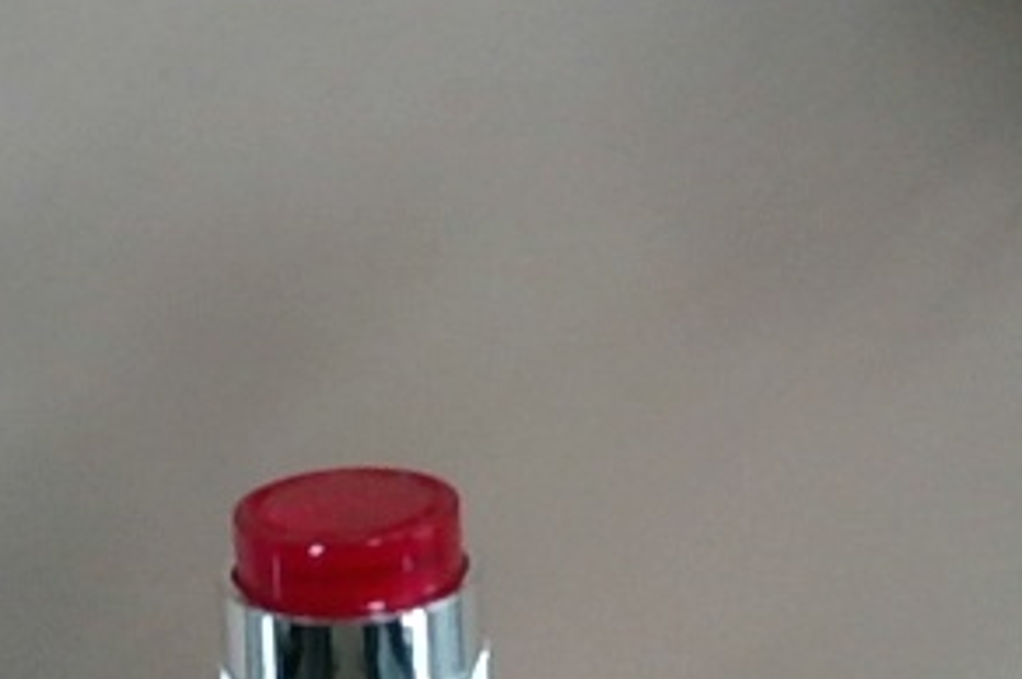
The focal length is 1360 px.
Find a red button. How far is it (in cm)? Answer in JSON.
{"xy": [341, 540], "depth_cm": 13.8}
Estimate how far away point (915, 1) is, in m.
0.350
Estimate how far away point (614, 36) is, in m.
0.342
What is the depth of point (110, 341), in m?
0.345
